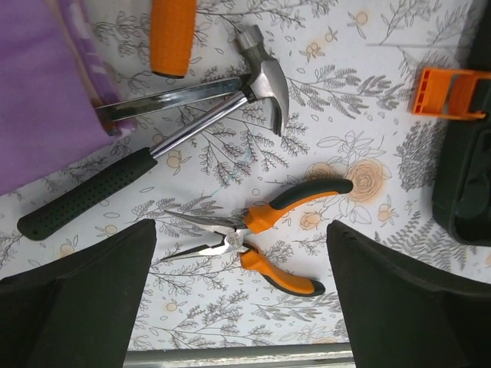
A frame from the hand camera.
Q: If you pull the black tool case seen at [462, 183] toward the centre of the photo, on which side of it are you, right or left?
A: Left
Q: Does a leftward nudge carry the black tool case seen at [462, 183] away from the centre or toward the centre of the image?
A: Toward the centre
